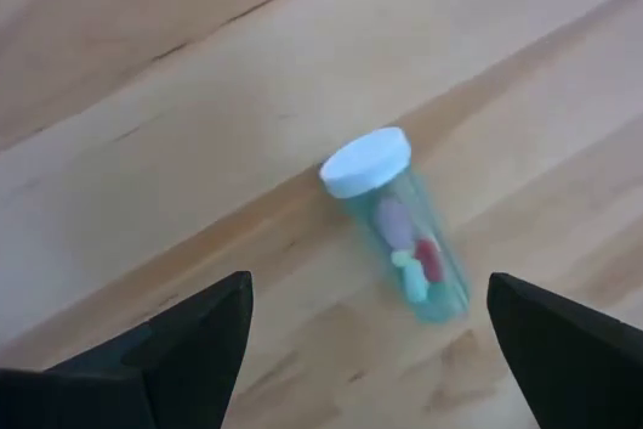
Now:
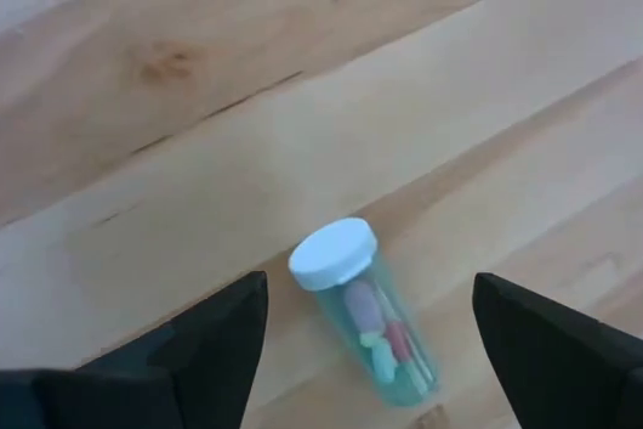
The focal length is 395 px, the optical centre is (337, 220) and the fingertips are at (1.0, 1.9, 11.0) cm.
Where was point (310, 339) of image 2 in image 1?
[344, 253]
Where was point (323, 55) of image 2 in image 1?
out of view
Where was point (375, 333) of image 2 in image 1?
[406, 253]
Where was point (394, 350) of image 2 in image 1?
[426, 271]
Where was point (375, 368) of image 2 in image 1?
[407, 289]
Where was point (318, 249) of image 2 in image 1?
[351, 158]
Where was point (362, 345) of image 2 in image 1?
[393, 264]
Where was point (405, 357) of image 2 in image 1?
[437, 279]
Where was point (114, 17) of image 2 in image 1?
out of view
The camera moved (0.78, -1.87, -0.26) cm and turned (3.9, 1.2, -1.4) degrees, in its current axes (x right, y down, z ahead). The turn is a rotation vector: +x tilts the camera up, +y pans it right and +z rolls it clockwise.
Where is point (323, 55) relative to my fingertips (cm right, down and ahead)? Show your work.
In image 1: out of view, so can't triangulate
Depth ≈ 11.7 cm
Right of the camera = (x - centre x) × depth / focal length = (323 - 337) × 11.7 / 395 = -0.4 cm
Down from the camera = (y - centre y) × depth / focal length = (55 - 220) × 11.7 / 395 = -4.9 cm
From the fingertips = (right, down, depth) - fingertips = (-0.4, -4.9, 11.7) - (1.0, 1.9, 11.0) = (-1.4, -6.8, 0.7) cm
Is that point where the fingertips would close? no
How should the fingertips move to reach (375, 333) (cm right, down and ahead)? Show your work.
In image 1: (406, 253)
Lens distortion: small
With the camera's turn undone = (406, 253) rotated by (-3.9, -1.2, 1.4) degrees = (397, 282)
Disparity in y = 282 - 333 = -51 px
Pixels from centre = 282 - 220 = 62 px
Depth = (focal length × move down - pixels from centre × move ahead) / disparity = (395 × (-1.87) - 62 × (-0.26)) / (-51) = (-738.65 - (-16.12)) / (-51) = -722.53 / (-51) = 14.2 cm
Right of the camera = (x - centre x) × depth / focal length = (375 - 337) × 14.2 / 395 = 1.4 cm
Down from the camera = (y - centre y) × depth / focal length = (333 - 220) × 14.2 / 395 = 4.1 cm
From the fingertips = (right, down, depth) - fingertips = (1.4, 4.1, 14.2) - (1.0, 1.9, 11.0) = (0.4, 2.2, 3.2) cm
Is that point where the fingertips would close? no
